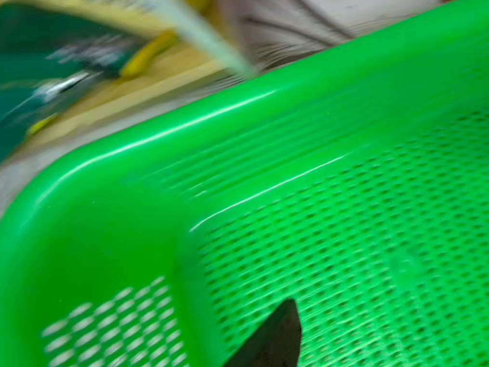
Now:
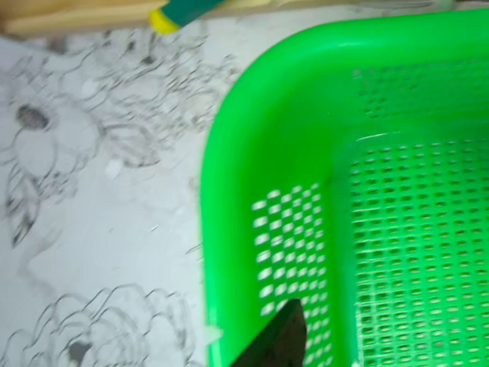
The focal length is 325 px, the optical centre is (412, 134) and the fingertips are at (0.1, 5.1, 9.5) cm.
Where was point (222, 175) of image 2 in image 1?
out of view
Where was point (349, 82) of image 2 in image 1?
[133, 184]
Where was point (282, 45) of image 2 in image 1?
[41, 177]
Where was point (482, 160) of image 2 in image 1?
[322, 202]
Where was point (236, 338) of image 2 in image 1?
out of view
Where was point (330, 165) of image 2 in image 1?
[176, 254]
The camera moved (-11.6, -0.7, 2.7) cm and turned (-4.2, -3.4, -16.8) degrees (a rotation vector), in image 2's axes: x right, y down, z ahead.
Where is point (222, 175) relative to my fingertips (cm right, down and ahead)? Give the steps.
Match in image 1: out of view, so can't triangulate
Depth ~ 13.9 cm
Right of the camera = (x - centre x) * depth / focal length = (222 - 412) * 13.9 / 325 = -8.1 cm
Down from the camera = (y - centre y) * depth / focal length = (175 - 134) * 13.9 / 325 = 1.8 cm
From the fingertips = (right, down, depth) - fingertips = (-8.1, 1.8, 13.9) - (0.1, 5.1, 9.5) = (-8.2, -3.3, 4.4) cm
Would closing now pinch that exact spot? no
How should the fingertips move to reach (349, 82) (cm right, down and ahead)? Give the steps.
Match in image 1: (133, 184)
Lens distortion: small
With the camera's turn undone = (133, 184) rotated by (4.2, 3.4, 16.8) degrees = (166, 82)
Shift in x = 166 - 349 = -183 px
Pixels from centre = 166 - 412 = -246 px
Depth = (focal length * move right - pixels from centre * move ahead) / shift = (325 * (-11.6) - (-246) * 2.7) / (-183) = (-3770 - (-664.2)) / (-183) = -3105.8 / (-183) = 17.0 cm
Right of the camera ~ -3.3 cm
Down from the camera ~ -2.5 cm
From the fingertips = (right, down, depth) - fingertips = (-3.3, -2.5, 17.0) - (0.1, 5.1, 9.5) = (-3.4, -7.6, 7.5) cm
Would closing now pinch that exact spot? no
